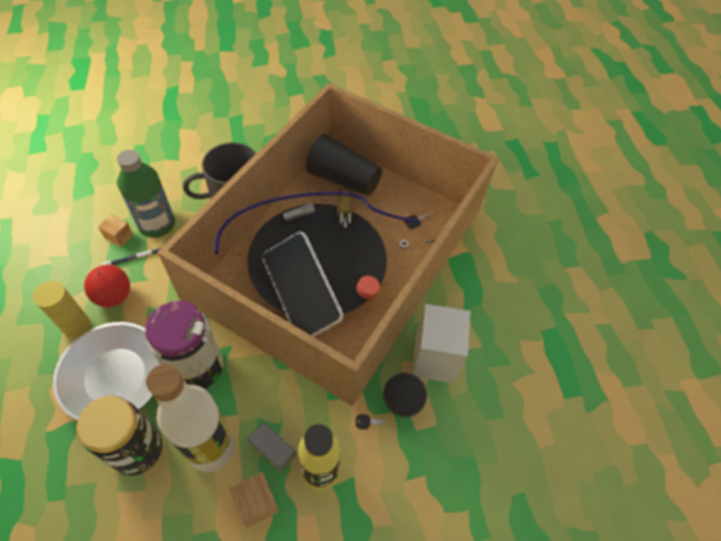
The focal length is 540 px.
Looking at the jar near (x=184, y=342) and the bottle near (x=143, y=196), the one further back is the bottle.
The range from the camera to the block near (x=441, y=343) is 67 centimetres.
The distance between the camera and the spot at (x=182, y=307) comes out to 64 centimetres.
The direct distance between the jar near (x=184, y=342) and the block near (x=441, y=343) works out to 31 centimetres.
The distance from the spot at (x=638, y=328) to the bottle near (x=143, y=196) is 74 centimetres.
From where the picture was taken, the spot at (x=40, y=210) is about 86 centimetres away.
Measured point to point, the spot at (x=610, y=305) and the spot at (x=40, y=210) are 90 centimetres apart.
